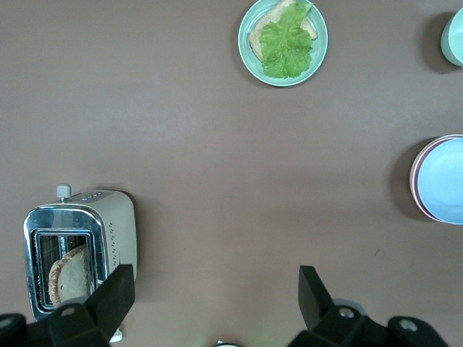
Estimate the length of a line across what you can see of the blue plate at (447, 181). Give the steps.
True span ~ 17.4 cm
Edge pixels: (440, 144), (440, 219)
Span in pixels = 219 - 144 = 75 px
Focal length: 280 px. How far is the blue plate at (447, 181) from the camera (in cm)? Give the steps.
Distance = focal length * true span / span in pixels = 280 * 17.4 / 75 = 65.0 cm
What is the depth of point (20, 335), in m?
0.10
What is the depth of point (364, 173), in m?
0.68
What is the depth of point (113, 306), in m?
0.13
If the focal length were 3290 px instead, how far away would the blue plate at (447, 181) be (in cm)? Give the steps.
Distance = focal length * true span / span in pixels = 3290 * 17.4 / 75 = 763.3 cm
